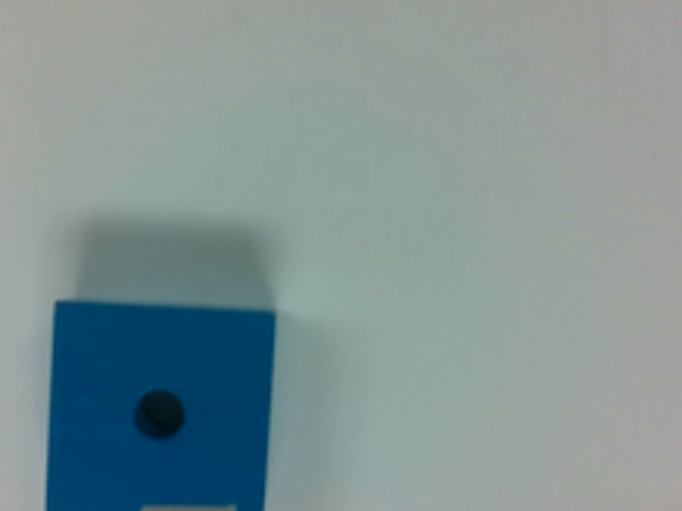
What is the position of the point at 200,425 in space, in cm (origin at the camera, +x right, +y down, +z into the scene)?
(-4.4, 5.4, 29.8)

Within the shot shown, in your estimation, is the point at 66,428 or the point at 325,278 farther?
the point at 325,278

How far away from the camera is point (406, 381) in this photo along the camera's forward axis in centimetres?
33.3

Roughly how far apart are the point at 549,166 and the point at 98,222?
159 millimetres

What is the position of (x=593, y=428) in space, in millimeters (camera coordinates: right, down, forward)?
(87, 60, 337)

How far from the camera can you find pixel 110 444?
29.5 cm

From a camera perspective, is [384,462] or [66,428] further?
[384,462]

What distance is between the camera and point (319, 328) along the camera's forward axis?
0.332 m

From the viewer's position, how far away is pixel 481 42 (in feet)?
1.119

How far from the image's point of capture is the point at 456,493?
33.3 cm

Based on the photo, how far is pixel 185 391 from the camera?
11.77 inches

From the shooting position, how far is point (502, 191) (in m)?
0.340

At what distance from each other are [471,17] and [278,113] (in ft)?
0.246

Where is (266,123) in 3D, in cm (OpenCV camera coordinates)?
(-2.6, -4.6, 33.5)

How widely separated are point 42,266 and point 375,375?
0.401 feet

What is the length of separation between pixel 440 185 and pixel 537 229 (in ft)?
0.121

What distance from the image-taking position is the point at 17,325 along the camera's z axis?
0.326 metres

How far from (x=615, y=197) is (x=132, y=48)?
0.176 meters

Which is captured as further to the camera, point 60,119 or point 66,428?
point 60,119

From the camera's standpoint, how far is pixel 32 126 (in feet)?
1.080

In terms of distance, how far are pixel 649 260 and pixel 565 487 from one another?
0.277 feet
